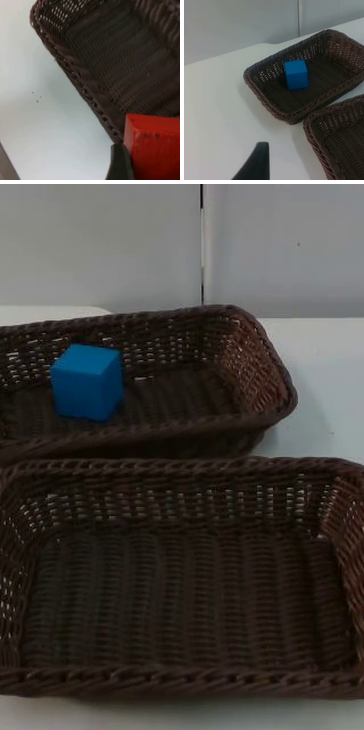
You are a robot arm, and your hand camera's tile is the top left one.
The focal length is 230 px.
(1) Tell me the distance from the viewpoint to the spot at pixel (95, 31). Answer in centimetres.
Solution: 38.9 centimetres, roughly.
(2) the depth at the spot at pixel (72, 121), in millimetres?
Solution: Roughly 359 millimetres from the viewpoint.
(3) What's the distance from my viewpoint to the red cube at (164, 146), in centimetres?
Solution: It's about 10.1 centimetres away.
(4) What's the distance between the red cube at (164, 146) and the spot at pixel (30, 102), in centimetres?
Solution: That's roughly 30.0 centimetres.
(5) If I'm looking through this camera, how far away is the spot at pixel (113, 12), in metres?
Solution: About 0.398 metres.
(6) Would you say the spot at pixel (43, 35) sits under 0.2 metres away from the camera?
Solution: no
